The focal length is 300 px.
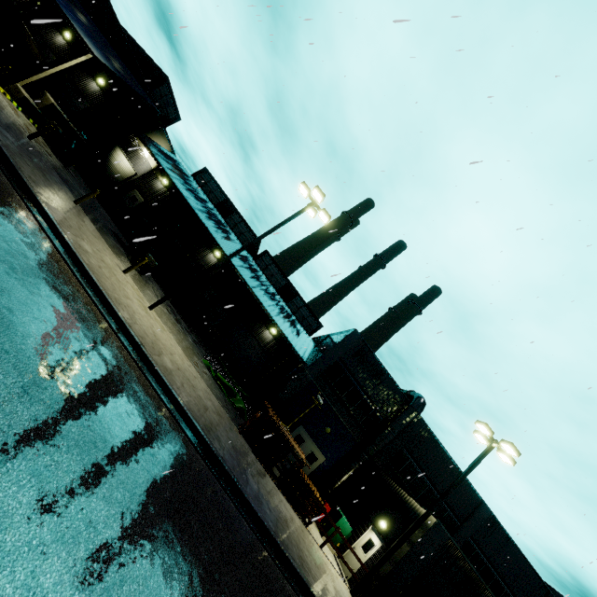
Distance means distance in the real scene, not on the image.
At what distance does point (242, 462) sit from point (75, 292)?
26.0ft

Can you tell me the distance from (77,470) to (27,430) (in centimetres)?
87

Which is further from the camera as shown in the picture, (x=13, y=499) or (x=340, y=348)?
(x=340, y=348)

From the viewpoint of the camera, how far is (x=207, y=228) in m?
24.2

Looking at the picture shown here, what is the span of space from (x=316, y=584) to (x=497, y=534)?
21.0 meters

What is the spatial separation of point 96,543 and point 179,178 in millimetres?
27881

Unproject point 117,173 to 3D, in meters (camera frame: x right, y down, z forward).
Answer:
(-17.16, -11.87, 28.23)

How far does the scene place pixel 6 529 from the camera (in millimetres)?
2895

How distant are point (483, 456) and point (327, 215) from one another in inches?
569

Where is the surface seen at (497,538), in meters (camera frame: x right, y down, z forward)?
(14.87, 17.93, 22.28)

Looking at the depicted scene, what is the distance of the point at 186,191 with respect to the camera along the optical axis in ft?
84.2

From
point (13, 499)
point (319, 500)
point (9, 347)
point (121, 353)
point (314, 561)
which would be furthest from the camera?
point (319, 500)

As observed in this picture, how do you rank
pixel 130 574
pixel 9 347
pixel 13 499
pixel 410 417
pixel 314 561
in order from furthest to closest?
pixel 410 417 → pixel 314 561 → pixel 9 347 → pixel 130 574 → pixel 13 499

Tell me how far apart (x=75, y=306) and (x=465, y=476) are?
1764 centimetres

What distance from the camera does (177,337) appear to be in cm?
1636

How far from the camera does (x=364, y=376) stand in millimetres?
22797

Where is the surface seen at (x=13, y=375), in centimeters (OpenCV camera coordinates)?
(-404, 109, 423)

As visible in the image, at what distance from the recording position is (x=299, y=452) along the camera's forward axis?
567 inches

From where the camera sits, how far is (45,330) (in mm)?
5645

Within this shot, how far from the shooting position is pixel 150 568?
4.20m

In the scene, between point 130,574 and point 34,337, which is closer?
point 130,574

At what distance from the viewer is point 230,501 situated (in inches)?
331

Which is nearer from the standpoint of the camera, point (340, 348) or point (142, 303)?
point (142, 303)
